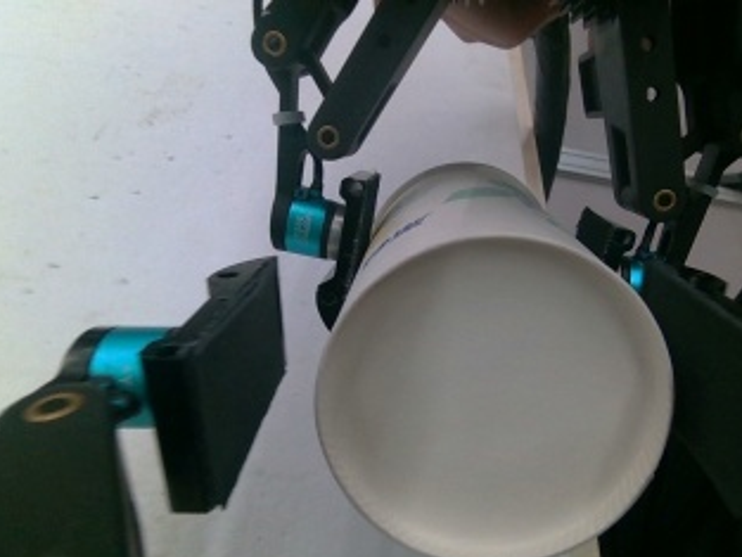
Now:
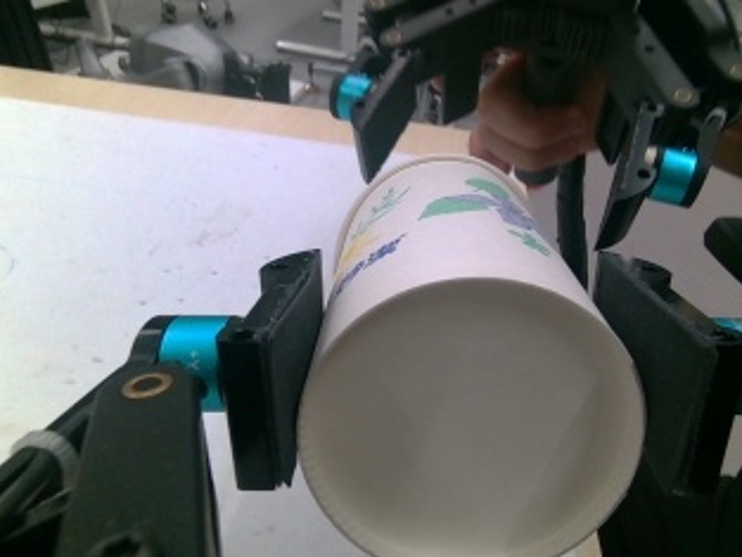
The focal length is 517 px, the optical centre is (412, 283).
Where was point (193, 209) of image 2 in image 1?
[138, 81]
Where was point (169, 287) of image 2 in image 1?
[122, 178]
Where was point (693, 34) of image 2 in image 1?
out of view
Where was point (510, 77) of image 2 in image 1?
out of view
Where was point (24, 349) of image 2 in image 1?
out of view
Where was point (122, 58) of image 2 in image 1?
out of view
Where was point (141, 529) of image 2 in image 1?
on the gripper
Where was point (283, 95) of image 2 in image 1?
out of view
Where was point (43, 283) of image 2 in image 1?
out of view
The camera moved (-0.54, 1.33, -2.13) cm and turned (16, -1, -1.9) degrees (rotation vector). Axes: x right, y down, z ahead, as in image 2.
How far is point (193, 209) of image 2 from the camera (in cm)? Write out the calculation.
In image 1: (138, 81)
Lens distortion: small
Corrected for the turn = (138, 81) rotated by (-16, 1, 1.9) degrees = (171, 228)
Parallax in x = 171 - 193 = -22 px
Pixels from centre = 171 - 412 = -241 px
Depth = (focal length * move right - pixels from centre * move ahead) / parallax = (517 * (-0.54) - (-241) * (-2.13)) / (-22) = (-279.18 - 513.33) / (-22) = -792.51 / (-22) = 36.0 cm
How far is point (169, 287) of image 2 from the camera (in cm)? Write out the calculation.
In image 1: (122, 178)
Lens distortion: small
Corrected for the turn = (122, 178) rotated by (-16, 1, 1.9) degrees = (140, 315)
Parallax in x = 140 - 169 = -29 px
Pixels from centre = 140 - 412 = -272 px
Depth = (focal length * move right - pixels from centre * move ahead) / parallax = (517 * (-0.54) - (-272) * (-2.13)) / (-29) = (-279.18 - 579.36) / (-29) = -858.54 / (-29) = 29.6 cm
